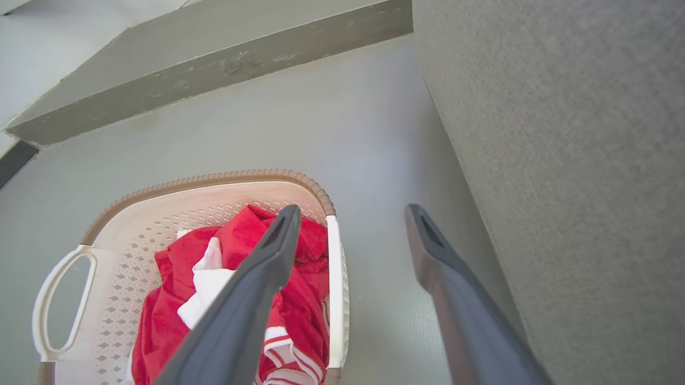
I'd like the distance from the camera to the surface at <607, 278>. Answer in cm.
10.3 centimetres
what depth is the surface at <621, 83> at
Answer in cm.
8.6 centimetres
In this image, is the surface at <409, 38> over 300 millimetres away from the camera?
Yes
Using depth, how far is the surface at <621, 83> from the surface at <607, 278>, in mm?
76 millimetres
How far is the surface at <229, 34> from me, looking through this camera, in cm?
50.4 centimetres
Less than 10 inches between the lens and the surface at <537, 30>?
Yes
